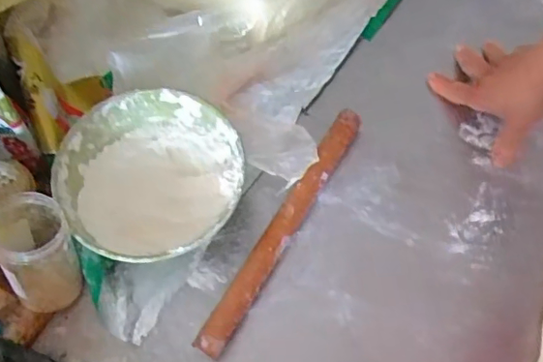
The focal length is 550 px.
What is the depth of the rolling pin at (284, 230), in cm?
53.4
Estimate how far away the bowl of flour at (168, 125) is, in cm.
52.8
